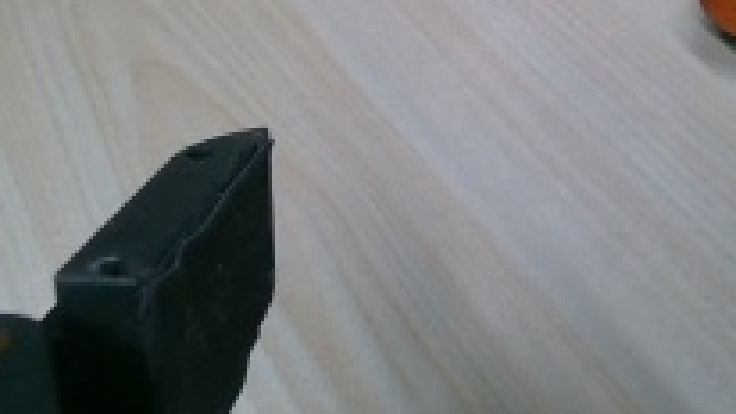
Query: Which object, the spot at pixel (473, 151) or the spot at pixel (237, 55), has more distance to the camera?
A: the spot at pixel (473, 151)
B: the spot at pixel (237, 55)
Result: B
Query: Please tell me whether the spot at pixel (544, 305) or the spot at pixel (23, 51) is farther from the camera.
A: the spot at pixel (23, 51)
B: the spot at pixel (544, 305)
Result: A
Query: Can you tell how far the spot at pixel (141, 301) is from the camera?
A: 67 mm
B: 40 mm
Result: A
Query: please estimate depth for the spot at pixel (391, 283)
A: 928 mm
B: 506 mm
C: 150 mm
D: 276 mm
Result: C
